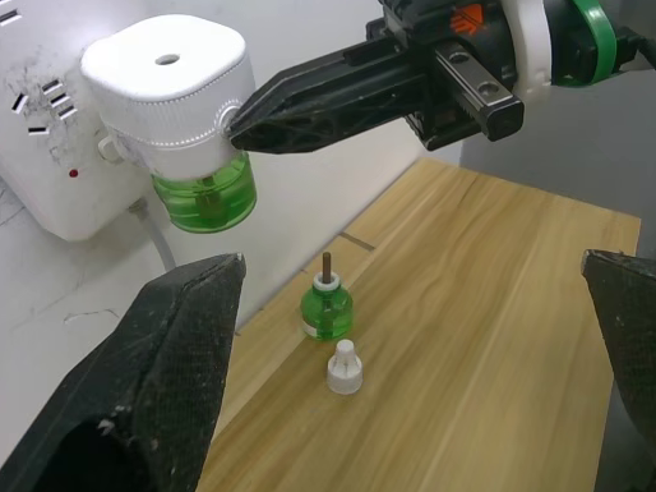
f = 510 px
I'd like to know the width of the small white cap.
I'd put it at 27 millimetres.
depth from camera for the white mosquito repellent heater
Somewhere near 179 millimetres.
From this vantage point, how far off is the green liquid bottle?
Roughly 214 millimetres from the viewpoint.
